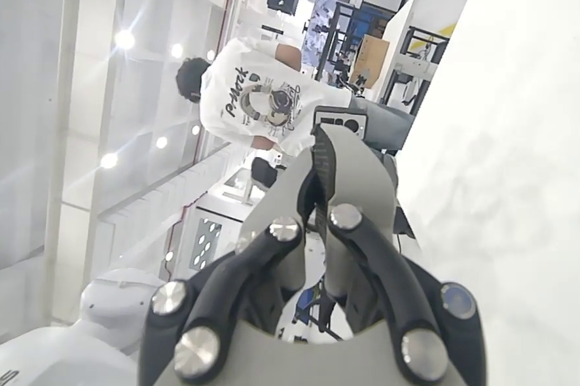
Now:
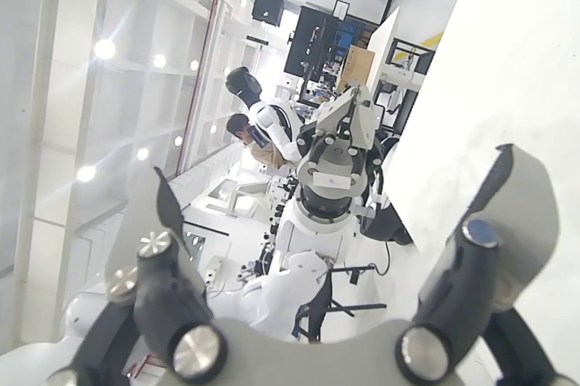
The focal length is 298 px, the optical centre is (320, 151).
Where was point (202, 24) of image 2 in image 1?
[218, 13]
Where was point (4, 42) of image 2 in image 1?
[31, 33]
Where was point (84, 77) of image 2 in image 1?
[105, 67]
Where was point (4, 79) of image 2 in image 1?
[31, 69]
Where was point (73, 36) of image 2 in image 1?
[94, 27]
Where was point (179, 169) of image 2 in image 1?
[196, 158]
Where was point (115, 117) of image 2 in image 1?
[135, 106]
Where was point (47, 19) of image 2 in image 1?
[69, 10]
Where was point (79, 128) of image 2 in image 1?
[101, 117]
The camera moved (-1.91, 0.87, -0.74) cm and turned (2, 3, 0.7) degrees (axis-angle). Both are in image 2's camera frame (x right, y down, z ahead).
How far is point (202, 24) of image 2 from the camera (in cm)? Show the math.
Match in image 1: (218, 13)
Lens distortion: small
With the camera's turn undone = (218, 13) rotated by (-2, -3, -0.7) degrees = (200, 24)
Disparity in x = 200 - 202 = -2 px, too small to triangulate
Depth: about 551.1 cm
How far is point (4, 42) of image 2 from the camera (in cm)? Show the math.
Match in image 1: (31, 33)
Lens distortion: too large to triangulate
Depth: about 279.6 cm
